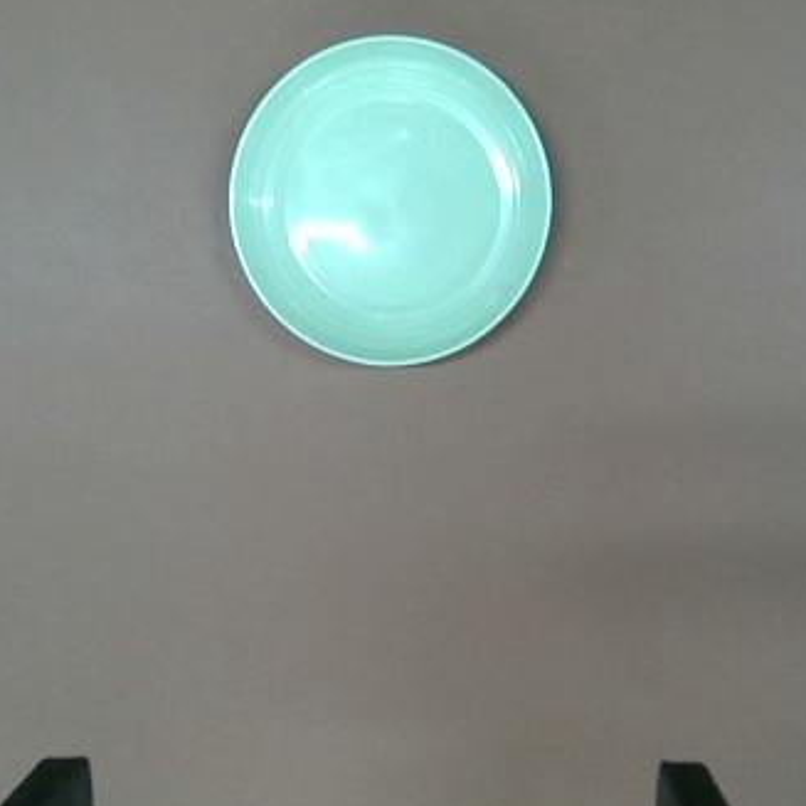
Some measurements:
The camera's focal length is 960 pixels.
Tell me if the green plate at (390, 183) would slide into a 10 cm opening without touching the sides. Answer yes or no.
No.
Depth estimate for the green plate at (390, 183), please.
I'd say 60.8 cm.
